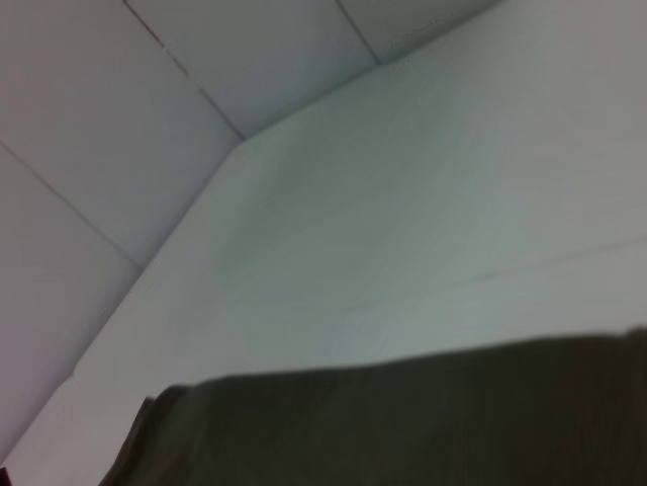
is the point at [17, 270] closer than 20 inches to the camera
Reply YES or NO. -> NO
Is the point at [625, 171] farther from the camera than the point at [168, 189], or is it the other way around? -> the point at [168, 189]
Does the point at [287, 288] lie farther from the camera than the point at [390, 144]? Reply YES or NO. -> NO
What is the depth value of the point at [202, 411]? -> 22.9 inches
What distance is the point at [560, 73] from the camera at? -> 24.2 inches
